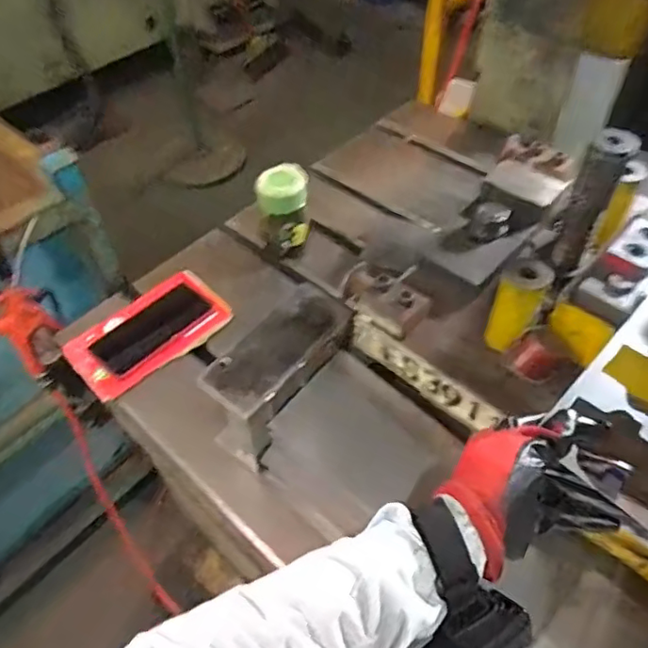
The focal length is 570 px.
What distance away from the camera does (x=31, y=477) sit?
1290 millimetres

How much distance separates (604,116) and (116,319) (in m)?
0.984

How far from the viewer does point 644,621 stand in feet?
1.754

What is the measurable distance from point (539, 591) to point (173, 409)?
0.477 meters

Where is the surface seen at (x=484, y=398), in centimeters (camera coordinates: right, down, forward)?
(15.2, 7.1, 54.0)

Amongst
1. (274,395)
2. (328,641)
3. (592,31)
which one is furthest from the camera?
(274,395)

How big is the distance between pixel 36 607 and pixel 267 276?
1301mm

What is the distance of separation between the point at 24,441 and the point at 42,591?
2.082 ft

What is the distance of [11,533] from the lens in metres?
1.348

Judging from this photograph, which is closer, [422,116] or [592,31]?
[592,31]

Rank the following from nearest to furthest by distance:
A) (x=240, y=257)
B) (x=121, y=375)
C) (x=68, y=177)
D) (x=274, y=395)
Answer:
(x=274, y=395) → (x=121, y=375) → (x=240, y=257) → (x=68, y=177)

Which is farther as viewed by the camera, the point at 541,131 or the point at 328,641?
the point at 541,131

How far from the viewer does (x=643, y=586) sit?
0.551m

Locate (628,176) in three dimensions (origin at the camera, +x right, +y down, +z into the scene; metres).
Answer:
(0.320, -0.155, 0.598)

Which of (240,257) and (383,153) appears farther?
(383,153)

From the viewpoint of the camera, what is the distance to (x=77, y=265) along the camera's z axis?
1.085 metres

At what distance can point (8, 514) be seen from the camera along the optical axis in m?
1.302

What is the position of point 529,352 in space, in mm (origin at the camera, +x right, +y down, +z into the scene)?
(195, 27, 541)

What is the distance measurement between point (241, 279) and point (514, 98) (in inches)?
23.46

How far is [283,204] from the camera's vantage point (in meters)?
0.783

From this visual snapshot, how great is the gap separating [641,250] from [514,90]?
0.591 metres

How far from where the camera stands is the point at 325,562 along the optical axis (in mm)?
340

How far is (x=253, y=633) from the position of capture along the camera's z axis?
0.298 meters
